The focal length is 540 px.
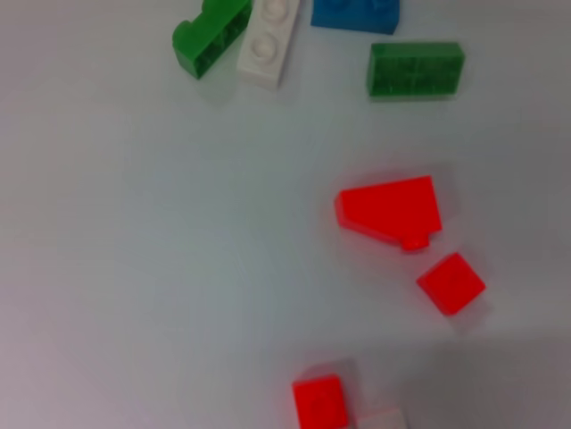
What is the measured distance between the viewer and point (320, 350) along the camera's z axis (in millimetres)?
185

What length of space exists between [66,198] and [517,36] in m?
0.177

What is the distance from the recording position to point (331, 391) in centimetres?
17.7

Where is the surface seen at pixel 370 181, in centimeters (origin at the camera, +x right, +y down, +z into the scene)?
(2.9, -1.3, 19.6)

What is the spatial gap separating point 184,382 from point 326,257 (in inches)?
2.51

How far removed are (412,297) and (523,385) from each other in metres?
0.047

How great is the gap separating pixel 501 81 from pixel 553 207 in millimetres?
51

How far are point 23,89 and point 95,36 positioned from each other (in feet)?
0.105

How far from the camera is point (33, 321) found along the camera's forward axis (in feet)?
0.596

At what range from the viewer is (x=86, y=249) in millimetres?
187

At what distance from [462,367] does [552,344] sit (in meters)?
0.033

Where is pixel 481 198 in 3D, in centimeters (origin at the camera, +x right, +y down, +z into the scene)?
(6.9, -0.7, 19.7)

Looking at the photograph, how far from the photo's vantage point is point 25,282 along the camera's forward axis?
18.4 cm

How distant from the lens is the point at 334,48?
0.669 ft

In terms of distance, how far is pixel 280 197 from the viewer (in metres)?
0.193

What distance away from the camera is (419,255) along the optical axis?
7.57 inches

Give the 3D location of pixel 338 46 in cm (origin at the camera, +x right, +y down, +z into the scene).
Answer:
(1.8, -6.4, 20.4)

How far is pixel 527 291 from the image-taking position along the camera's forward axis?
0.192 m
